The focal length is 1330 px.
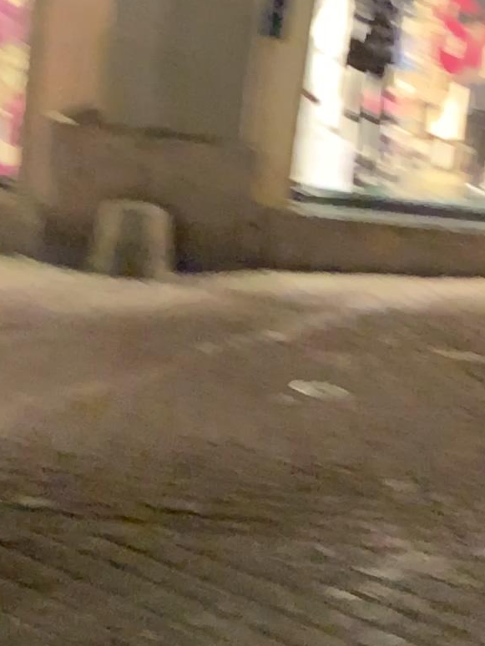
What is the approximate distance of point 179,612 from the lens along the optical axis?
2560mm

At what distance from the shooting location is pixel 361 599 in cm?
269

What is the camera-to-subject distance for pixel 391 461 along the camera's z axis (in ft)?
12.0

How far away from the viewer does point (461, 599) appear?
2.73m

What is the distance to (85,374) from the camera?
4.44m

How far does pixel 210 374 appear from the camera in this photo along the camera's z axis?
458 cm

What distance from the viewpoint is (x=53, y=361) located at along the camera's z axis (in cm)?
461

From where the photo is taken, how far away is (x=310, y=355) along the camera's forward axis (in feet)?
16.4
